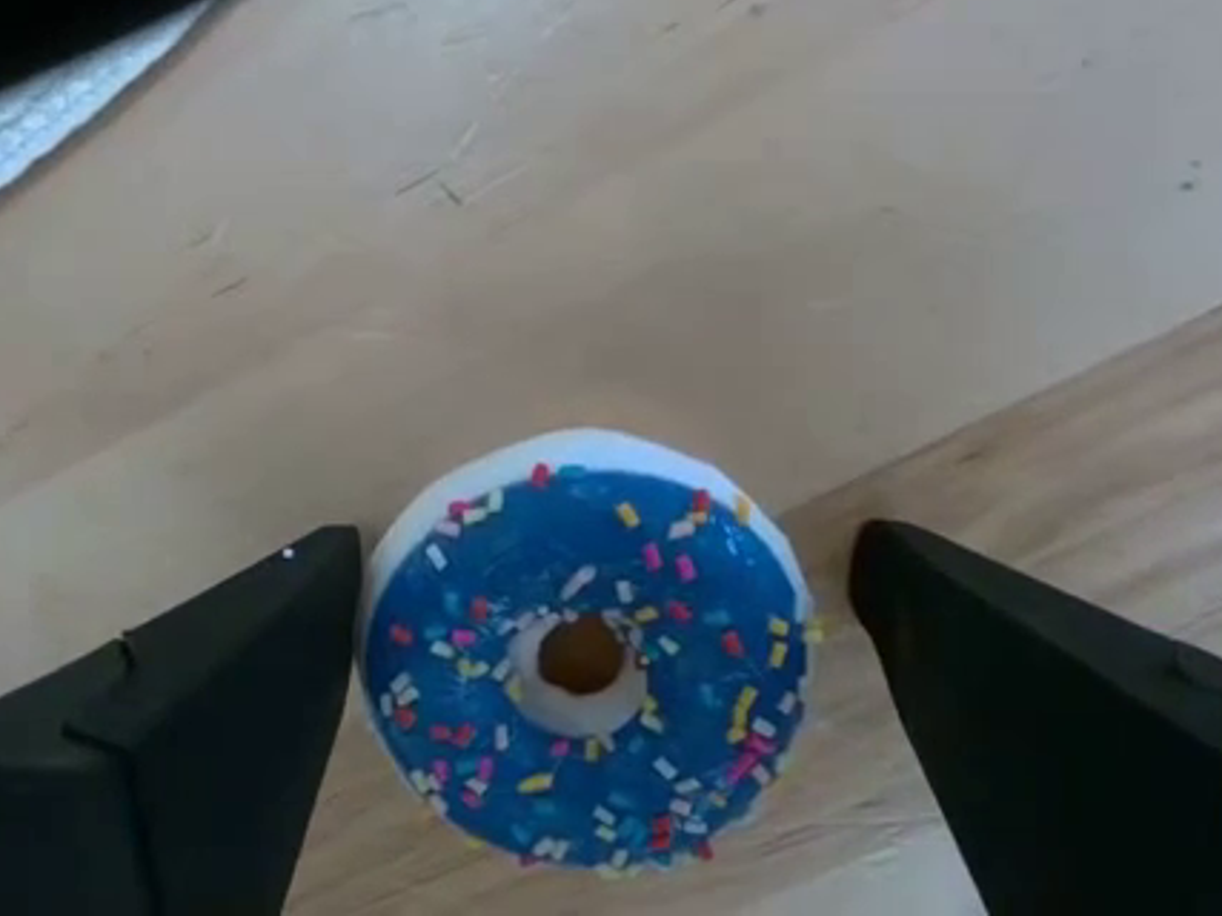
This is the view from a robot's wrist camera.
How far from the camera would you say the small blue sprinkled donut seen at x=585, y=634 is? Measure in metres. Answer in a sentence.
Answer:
Looking through the camera, the small blue sprinkled donut seen at x=585, y=634 is about 0.100m away.
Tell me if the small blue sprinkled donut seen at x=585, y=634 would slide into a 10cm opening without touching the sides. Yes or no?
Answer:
Yes.
